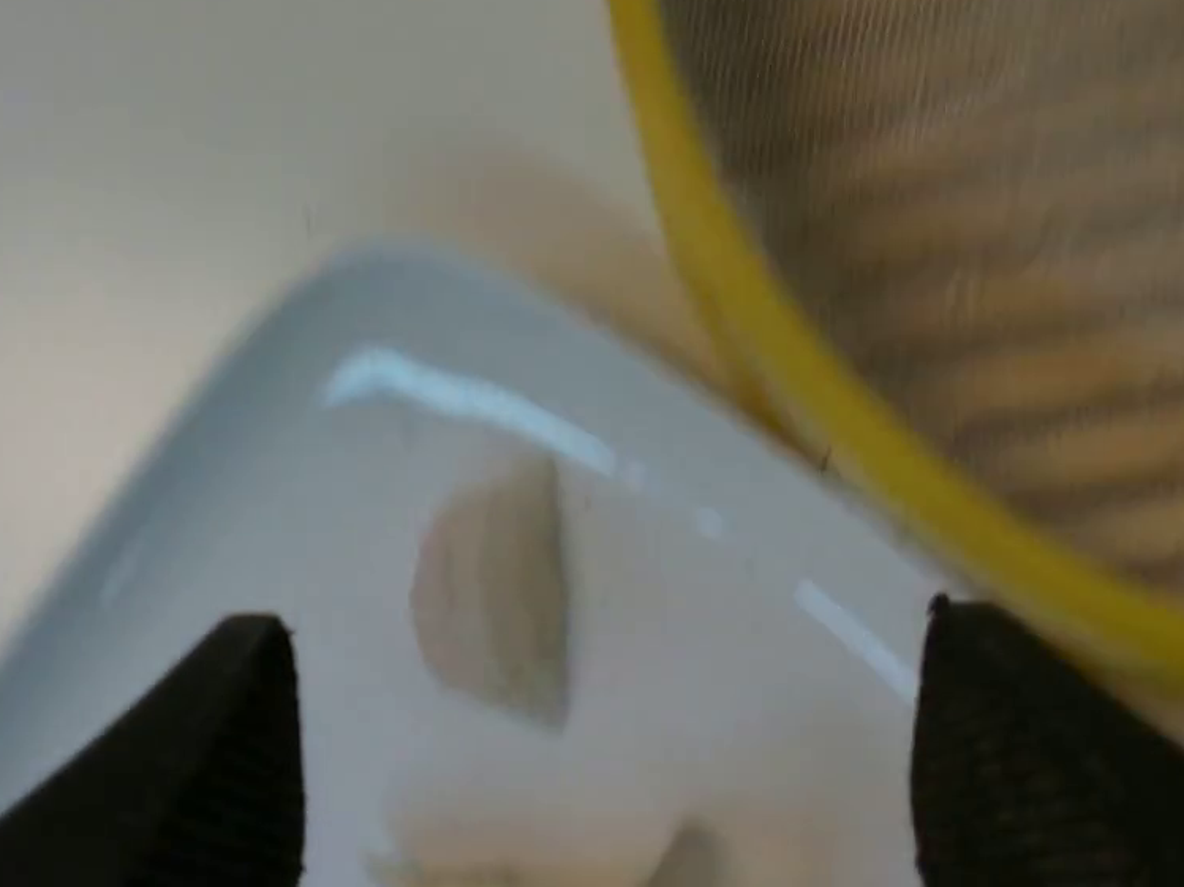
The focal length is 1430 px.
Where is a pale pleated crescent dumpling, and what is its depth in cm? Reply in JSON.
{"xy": [489, 596], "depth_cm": 28.8}
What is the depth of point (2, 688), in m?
0.295
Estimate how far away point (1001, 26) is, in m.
0.269
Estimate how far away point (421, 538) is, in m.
0.292
